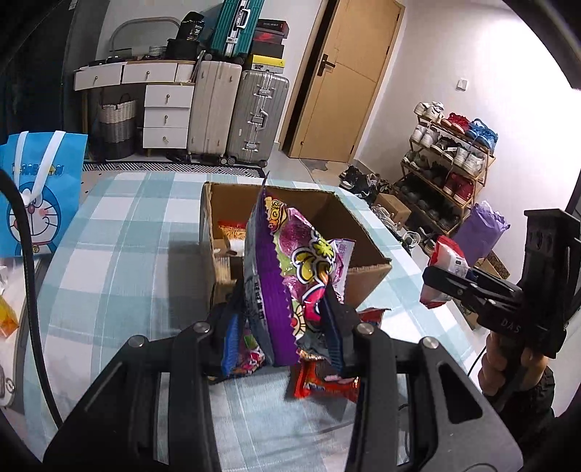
need distance the surface at (289, 135) to the purple snack packet at (287, 269)
Answer:
About 2.7 m
What distance separates the wooden door at (345, 80) from the camera?
Answer:
About 2.2 m
Measure the straight-line distance from the surface at (370, 285) to the wooden door at (345, 80).
Answer:
About 2.7 m
